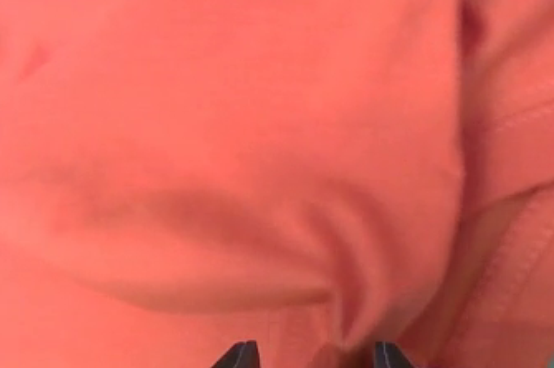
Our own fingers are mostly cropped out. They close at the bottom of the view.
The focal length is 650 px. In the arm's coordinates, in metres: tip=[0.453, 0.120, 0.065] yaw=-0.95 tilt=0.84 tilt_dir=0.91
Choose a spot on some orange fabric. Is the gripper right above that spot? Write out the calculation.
Orange fabric: at (323, 116)
Where the gripper would land: (370, 325)
Gap right in the picture ≈ -0.003 m
Gap up in the picture ≈ 0.058 m
Picture right, in the arm's axes = (cos(yaw), sin(yaw)) = (cos(-0.95), sin(-0.95)) = (0.582, -0.813)
Picture up, in the arm's axes = (-sin(yaw), cos(yaw)) = (0.813, 0.582)
Move = gap right × picture right + gap up × picture up = -0.003 × (0.582, -0.813) + 0.058 × (0.813, 0.582) = (0.045, 0.036) m
New position = tip + move = (0.453, 0.120) + (0.045, 0.036) = (0.498, 0.156) m
Distance to move = √(0.045² + 0.036²) = 0.058 m
Lined up (within 0.02 m)? 0.058 ≥ 0.02, so no
